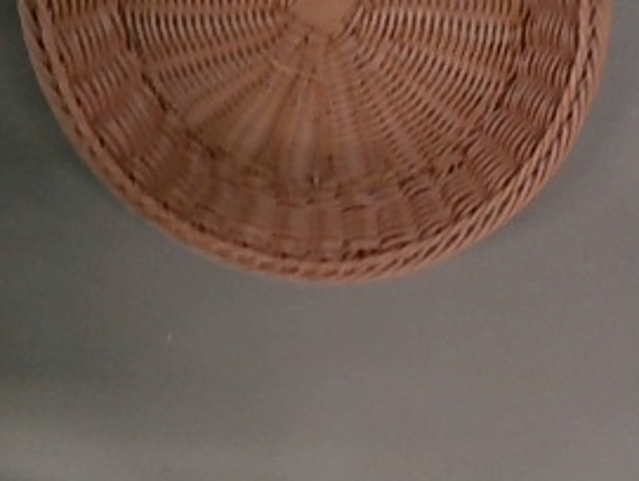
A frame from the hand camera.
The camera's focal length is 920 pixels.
How far is the surface at (286,168) to the surface at (180,196)? Use cm. 6.3 centimeters
Depth of the surface at (3,394) from the viewer? Use cm. That's 65.3 centimeters.
Can you tell how far the surface at (286,168) is from the camera? Use cm. Estimated at 54.7 centimeters.
Is the surface at (427,135) less than 22 centimeters away from where the picture was taken? No
Give the depth of the surface at (180,196) relative to the camera. Use cm. Looks like 53.0 centimeters.
From this vantage point, how far off is the surface at (185,284)? Use cm. That's 60.3 centimeters.
The surface at (107,244) from the surface at (3,394), distance? Use cm. approx 14.3 centimeters
